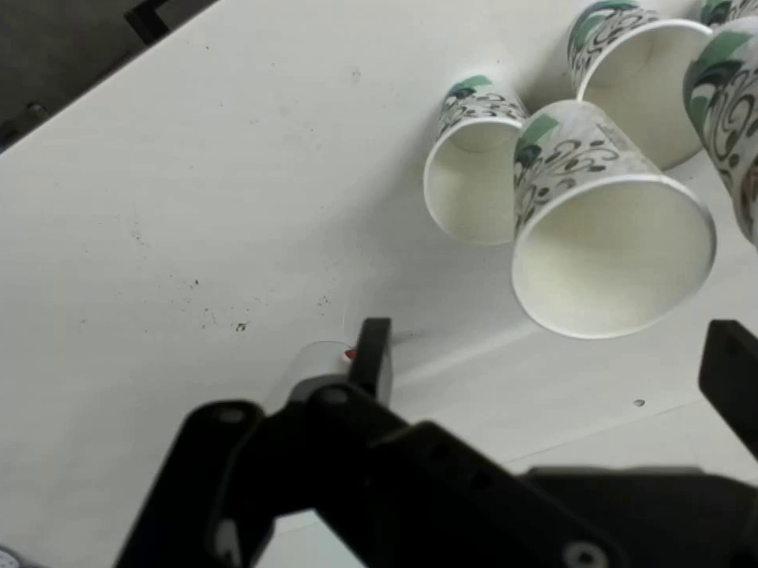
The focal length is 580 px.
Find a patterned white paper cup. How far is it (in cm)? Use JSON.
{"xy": [483, 115], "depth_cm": 33.5}
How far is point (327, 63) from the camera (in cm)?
41.5
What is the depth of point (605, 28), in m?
0.334
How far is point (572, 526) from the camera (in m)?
0.073
